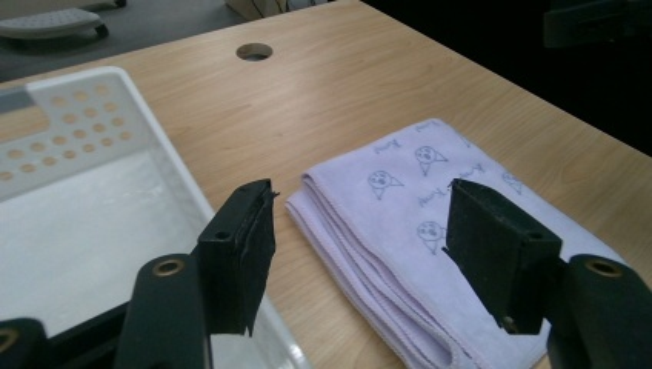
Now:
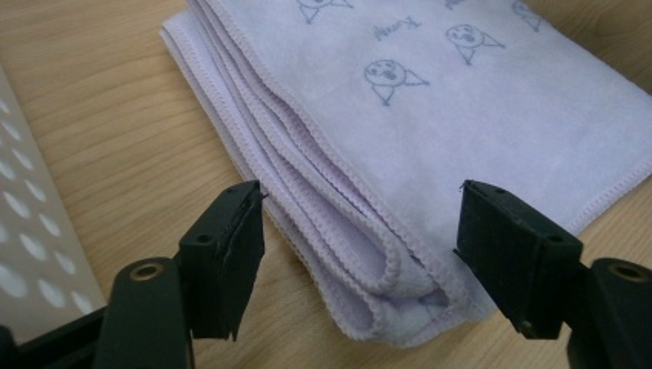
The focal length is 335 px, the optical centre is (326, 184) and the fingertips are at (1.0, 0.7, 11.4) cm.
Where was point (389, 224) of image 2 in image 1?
[449, 333]
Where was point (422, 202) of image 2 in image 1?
[464, 317]
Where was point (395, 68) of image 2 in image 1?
[435, 227]
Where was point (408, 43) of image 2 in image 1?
[440, 208]
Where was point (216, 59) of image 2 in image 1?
[327, 227]
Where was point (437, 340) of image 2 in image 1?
out of view
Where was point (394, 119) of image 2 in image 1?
[439, 263]
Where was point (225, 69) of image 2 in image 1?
[335, 234]
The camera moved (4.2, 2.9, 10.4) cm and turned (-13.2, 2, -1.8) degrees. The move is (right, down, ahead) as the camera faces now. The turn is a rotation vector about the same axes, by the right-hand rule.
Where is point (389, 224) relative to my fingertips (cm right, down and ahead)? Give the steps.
In image 1: (449, 333)
Lens distortion: small
Corrected for the turn = (449, 333) rotated by (13.2, -2, 1.8) degrees = (425, 250)
Disparity in x = 425 - 389 = 36 px
Pixels from centre = 425 - 326 = 99 px
Depth = (focal length * move right - pixels from centre * move ahead) / disparity = (335 * 4.2 - 99 * 10.4) / 36 = (1407 - 1029.6) / 36 = 377.4 / 36 = 10.5 cm
Right of the camera = (x - centre x) * depth / focal length = (389 - 326) * 10.5 / 335 = 2.0 cm
Down from the camera = (y - centre y) * depth / focal length = (224 - 184) * 10.5 / 335 = 1.3 cm
From the fingertips = (right, down, depth) - fingertips = (2.0, 1.3, 10.5) - (1.0, 0.7, 11.4) = (1.0, 0.6, -0.9) cm
If I closed now, would that point be between the fingertips? yes
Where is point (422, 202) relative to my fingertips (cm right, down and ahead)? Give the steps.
In image 1: (464, 317)
Lens distortion: small
Corrected for the turn = (464, 317) rotated by (13.2, -2, 1.8) degrees = (440, 236)
Disparity in y = 236 - 202 = 34 px
Pixels from centre = 236 - 184 = 52 px
Depth = (focal length * move down - pixels from centre * move ahead) / disparity = (335 * 2.9 - 52 * 10.4) / 34 = (971.5 - 540.8) / 34 = 430.7 / 34 = 12.7 cm
Right of the camera = (x - centre x) * depth / focal length = (422 - 326) * 12.7 / 335 = 3.6 cm
Down from the camera = (y - centre y) * depth / focal length = (202 - 184) * 12.7 / 335 = 0.7 cm
From the fingertips = (right, down, depth) - fingertips = (3.6, 0.7, 12.7) - (1.0, 0.7, 11.4) = (2.6, 0.0, 1.3) cm
If I closed now, would that point be between the fingertips? maybe
